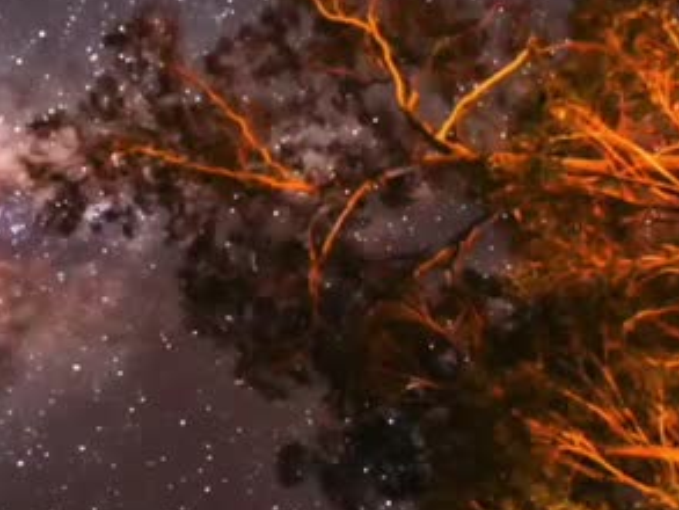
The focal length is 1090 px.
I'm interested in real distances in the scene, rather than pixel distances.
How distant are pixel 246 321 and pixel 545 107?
3.51m

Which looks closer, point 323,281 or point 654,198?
point 654,198

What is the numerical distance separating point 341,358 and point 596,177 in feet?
9.60

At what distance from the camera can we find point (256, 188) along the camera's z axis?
914cm

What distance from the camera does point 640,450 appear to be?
7.13 metres

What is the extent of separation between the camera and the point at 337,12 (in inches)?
328

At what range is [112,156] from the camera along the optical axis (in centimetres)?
911

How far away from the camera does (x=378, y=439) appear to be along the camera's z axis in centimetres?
966

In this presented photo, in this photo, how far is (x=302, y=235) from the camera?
933cm

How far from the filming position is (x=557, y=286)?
26.5ft

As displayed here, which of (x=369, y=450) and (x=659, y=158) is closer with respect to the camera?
(x=659, y=158)

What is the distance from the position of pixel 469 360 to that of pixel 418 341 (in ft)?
2.09

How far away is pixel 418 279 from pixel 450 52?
1.92m

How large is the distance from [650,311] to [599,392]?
0.62 metres

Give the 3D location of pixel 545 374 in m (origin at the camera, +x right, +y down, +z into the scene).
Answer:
(1.37, 0.81, 8.14)

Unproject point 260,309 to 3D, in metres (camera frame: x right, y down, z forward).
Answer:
(-0.70, 0.47, 9.56)

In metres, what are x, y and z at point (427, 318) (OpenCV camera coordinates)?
(0.66, 0.49, 9.13)

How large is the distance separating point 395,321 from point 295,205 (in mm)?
1248

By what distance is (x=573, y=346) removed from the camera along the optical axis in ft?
26.5

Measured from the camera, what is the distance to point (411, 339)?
30.8 ft

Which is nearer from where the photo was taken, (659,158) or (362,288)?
(659,158)
